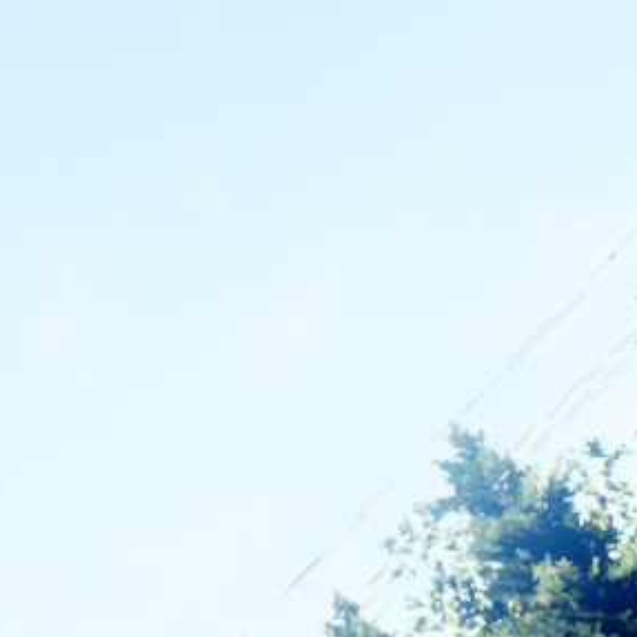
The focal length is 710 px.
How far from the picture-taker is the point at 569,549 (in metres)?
15.0

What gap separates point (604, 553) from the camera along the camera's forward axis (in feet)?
50.9

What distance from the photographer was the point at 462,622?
118 feet

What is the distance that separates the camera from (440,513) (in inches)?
675

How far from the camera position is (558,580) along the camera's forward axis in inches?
573
